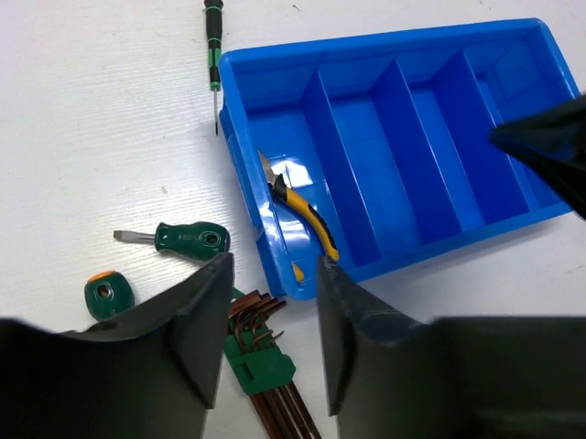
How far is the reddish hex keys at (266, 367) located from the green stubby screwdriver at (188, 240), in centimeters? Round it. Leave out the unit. 12
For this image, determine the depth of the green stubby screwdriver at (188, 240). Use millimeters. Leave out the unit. 293
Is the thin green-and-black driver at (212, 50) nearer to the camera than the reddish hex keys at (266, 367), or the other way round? reddish hex keys
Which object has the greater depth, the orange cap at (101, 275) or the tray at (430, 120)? tray
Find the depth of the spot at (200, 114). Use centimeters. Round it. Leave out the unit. 35
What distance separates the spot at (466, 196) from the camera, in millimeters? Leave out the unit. 395
